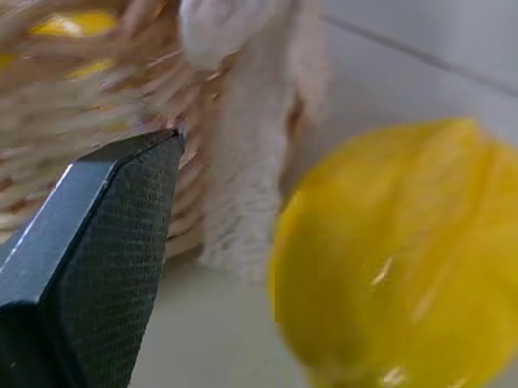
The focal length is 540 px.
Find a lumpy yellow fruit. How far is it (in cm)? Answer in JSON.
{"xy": [421, 264], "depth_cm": 13.9}
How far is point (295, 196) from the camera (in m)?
0.162
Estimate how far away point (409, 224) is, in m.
0.144
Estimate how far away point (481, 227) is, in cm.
14.7
